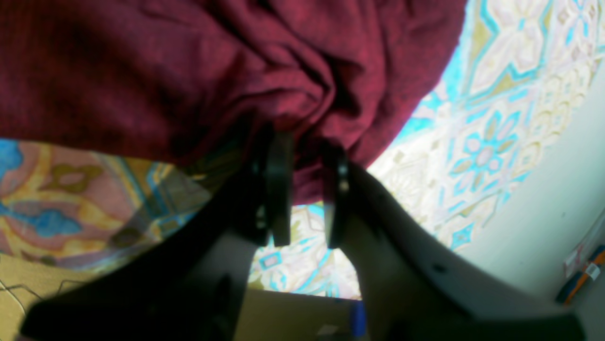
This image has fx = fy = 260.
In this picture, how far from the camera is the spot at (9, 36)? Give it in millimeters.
Around 71 mm.
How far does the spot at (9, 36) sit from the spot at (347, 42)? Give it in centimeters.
Straight line: 10.3 cm.
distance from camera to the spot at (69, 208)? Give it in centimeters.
About 9.7 cm.
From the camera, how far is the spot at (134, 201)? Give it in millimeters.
Around 105 mm.
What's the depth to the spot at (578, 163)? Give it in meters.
It's 0.298 m away.
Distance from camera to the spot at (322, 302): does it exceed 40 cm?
no
